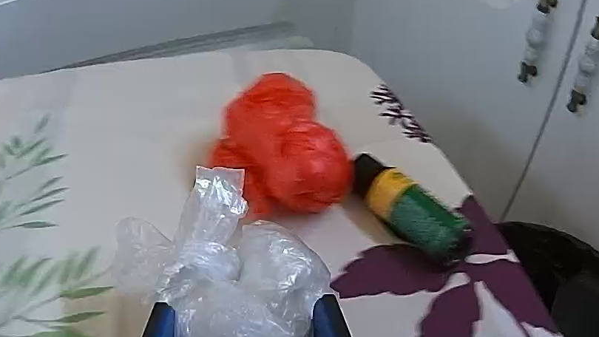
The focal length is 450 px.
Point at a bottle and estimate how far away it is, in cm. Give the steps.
Pixel: (387, 191)
Opposite edges: (392, 230), (423, 189)
Size in pixels = √((423 - 392)² + (230 - 189)²) = 51 px
Real size ≈ 2.3 cm
Distance = focal length · real size / size in pixels = 450 · 2.3 / 51 = 20.3 cm
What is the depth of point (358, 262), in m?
0.190
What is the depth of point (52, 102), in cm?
29.6
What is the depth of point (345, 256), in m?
0.192
